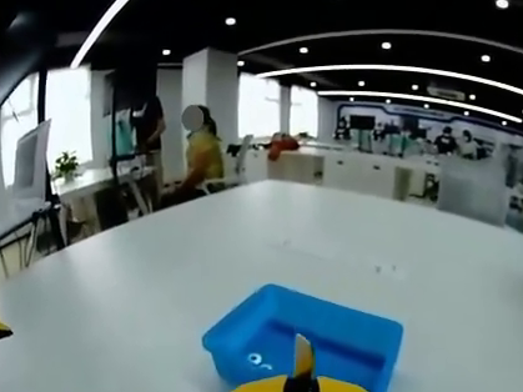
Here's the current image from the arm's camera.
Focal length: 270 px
the tweezers located at (302, 361) depth from viewpoint ... 3 in
the container located at (334, 332) observed depth ... 10 in
the surface at (382, 235) camera depth ... 23 in
distance camera to the surface at (422, 132) ... 179 in
range to the surface at (213, 256) ... 20 in
